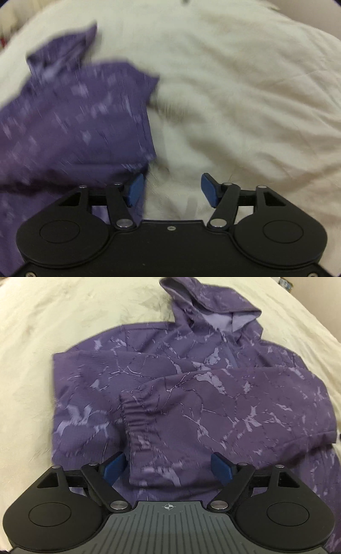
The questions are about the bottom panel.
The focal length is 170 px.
How far does the cream bedspread near [34, 340] lie from the point of view of this shot?
about 17.4 centimeters
what depth is the purple hooded jacket near [216, 413] at
about 15.7 centimeters
Could you work out the distance between the purple hooded jacket near [216, 413] and the cream bedspread near [34, 340]?
about 28.6 centimeters
Quick sanity check: the spot at pixel [153, 527] more than 3.3 centimeters out from the camera? Write 1 for yes and 0 for no.
1
Report the depth value at the spot at pixel [236, 433].
about 15.5 centimeters
What's the z-distance of the spot at pixel [45, 314] from the camera?
about 20.3 centimeters
